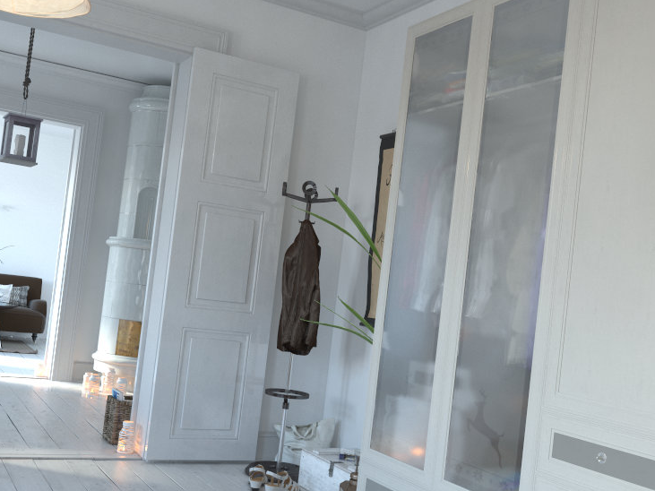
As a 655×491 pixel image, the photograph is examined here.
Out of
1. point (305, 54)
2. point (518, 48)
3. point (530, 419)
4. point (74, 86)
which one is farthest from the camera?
point (74, 86)

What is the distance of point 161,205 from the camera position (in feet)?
15.6

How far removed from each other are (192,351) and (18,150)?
204 cm

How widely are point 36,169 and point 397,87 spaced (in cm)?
750

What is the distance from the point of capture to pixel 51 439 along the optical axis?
4651mm

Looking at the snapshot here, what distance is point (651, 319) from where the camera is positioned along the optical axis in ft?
6.91

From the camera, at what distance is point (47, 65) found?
22.9ft

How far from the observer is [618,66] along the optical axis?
7.61ft

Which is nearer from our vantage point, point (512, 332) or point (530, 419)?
point (530, 419)

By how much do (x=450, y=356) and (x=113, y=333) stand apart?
4.69 metres

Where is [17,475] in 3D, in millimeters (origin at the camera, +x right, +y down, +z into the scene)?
(-1507, 1117, 3788)

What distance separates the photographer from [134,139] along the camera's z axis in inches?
278

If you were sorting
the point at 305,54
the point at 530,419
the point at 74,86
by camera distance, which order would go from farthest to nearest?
the point at 74,86, the point at 305,54, the point at 530,419

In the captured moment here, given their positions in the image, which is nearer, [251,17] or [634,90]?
[634,90]

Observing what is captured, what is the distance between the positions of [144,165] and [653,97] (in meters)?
5.41

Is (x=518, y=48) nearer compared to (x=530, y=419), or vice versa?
(x=530, y=419)

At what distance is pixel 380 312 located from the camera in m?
3.22

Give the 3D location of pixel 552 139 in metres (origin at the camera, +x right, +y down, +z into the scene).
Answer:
(1.49, -0.70, 5.33)

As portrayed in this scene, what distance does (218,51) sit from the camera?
459 cm

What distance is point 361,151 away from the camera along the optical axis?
4.99 meters

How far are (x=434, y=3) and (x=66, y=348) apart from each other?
14.9ft

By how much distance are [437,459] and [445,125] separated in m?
3.59

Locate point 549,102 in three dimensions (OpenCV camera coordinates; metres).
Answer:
(1.39, -0.89, 5.05)
